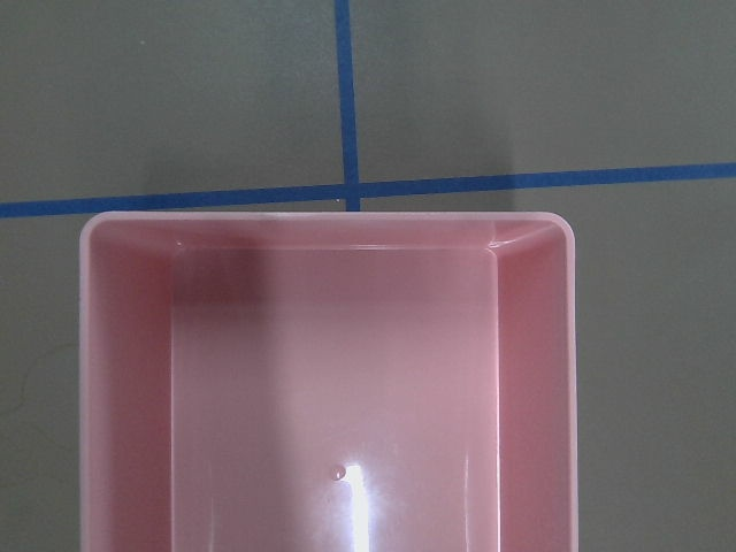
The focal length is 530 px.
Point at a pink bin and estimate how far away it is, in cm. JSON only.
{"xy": [346, 382], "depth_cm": 36.4}
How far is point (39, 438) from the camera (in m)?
0.36
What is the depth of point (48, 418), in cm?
36.2
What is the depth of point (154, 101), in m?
0.36
